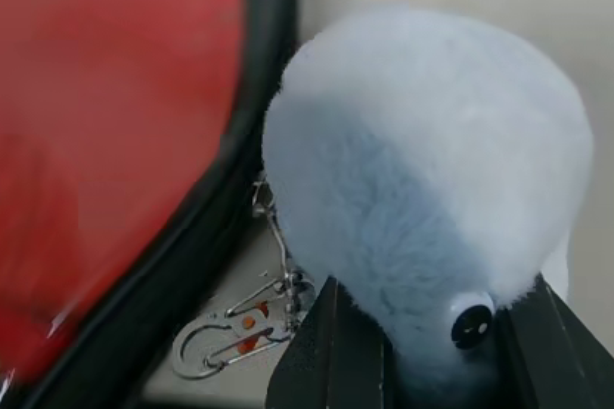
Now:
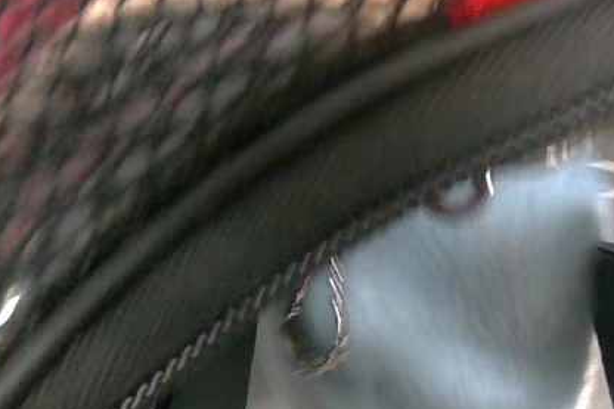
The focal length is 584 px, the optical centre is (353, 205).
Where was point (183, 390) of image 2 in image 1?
on the gripper
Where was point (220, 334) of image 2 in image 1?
on the gripper
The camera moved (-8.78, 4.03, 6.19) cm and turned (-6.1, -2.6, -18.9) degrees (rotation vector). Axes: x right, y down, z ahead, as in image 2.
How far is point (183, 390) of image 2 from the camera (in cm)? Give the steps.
Same point in image 1: it moves with the camera, so can't triangulate
Depth: about 6.6 cm
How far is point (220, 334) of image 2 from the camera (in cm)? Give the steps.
Same point in image 1: it moves with the camera, so can't triangulate
Depth: about 5.6 cm
